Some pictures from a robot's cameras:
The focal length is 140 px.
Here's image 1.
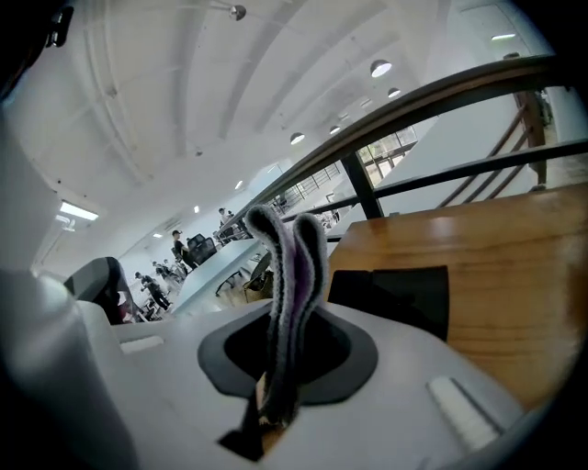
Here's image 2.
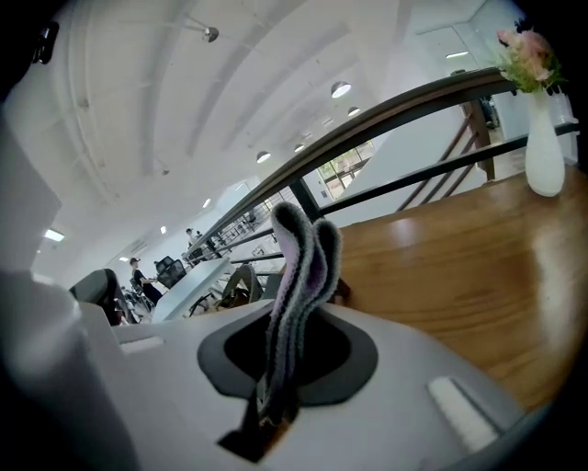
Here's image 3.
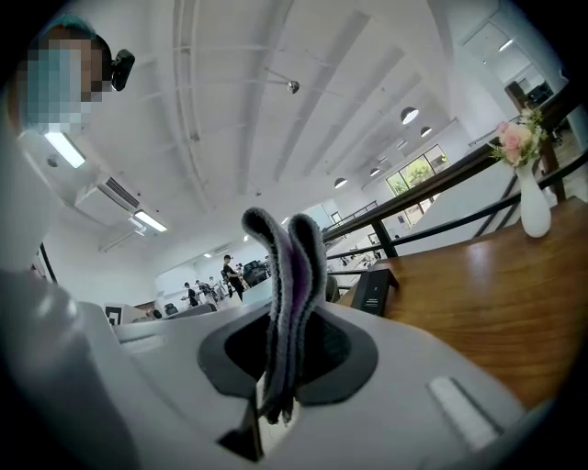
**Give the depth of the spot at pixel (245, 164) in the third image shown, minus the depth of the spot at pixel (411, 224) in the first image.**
12.4 feet

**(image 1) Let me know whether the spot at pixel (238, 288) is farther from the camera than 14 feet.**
nope

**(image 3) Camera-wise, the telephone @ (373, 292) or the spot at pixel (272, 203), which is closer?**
the telephone @ (373, 292)

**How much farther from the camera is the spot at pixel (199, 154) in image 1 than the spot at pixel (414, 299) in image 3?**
11.2 feet

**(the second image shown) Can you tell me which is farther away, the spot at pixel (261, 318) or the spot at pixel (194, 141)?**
the spot at pixel (194, 141)

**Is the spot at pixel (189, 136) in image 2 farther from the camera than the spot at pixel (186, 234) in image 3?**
nope

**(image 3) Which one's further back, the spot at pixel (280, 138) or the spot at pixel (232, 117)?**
the spot at pixel (280, 138)

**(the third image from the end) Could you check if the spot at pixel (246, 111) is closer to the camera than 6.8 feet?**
nope

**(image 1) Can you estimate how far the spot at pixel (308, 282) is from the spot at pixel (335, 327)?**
0.1 feet

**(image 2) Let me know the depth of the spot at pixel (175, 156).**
11.2 feet

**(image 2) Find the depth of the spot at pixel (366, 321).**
0.2 feet

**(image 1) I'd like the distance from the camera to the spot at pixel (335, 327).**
0.2 feet

